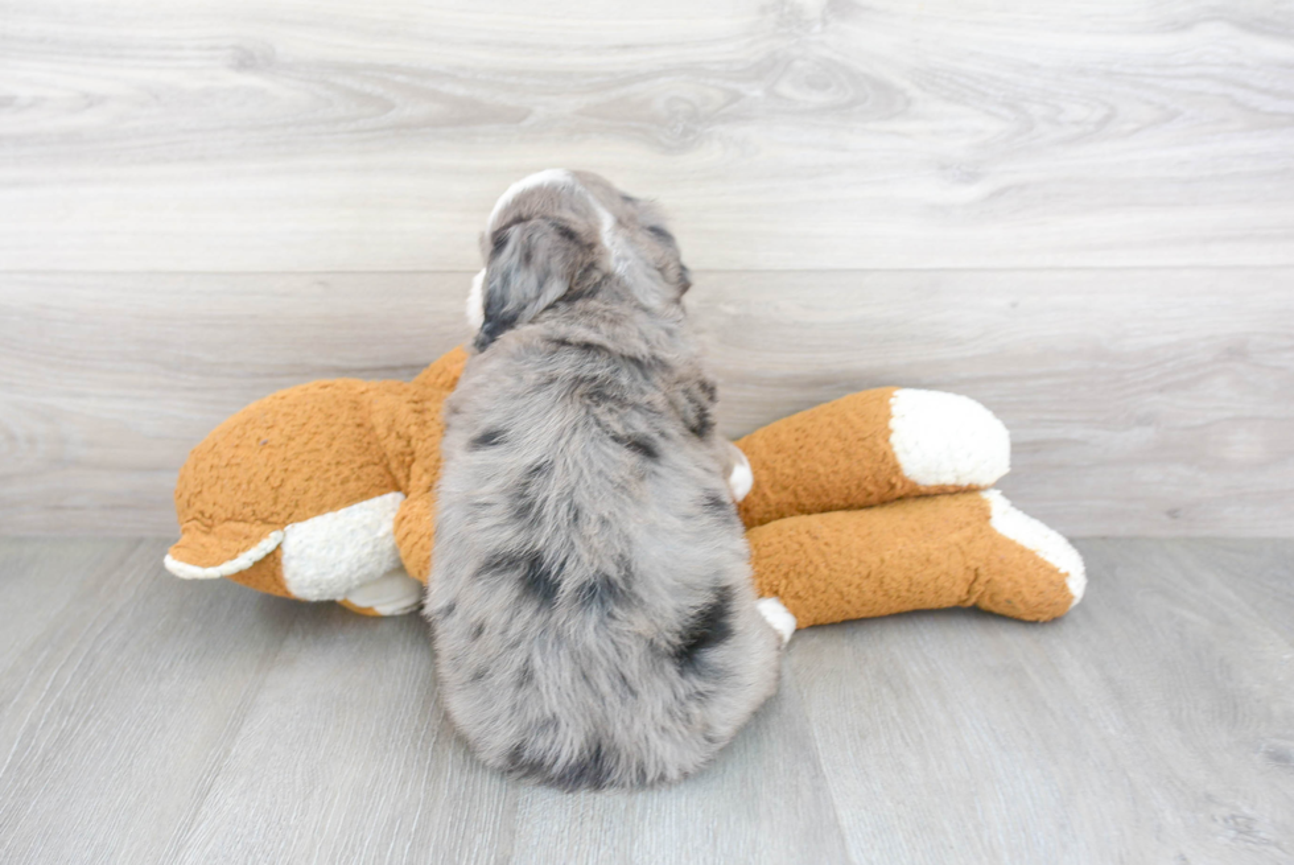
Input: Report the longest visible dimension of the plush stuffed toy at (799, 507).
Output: 17.3 inches.
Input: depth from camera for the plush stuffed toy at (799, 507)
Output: 20.5 inches.
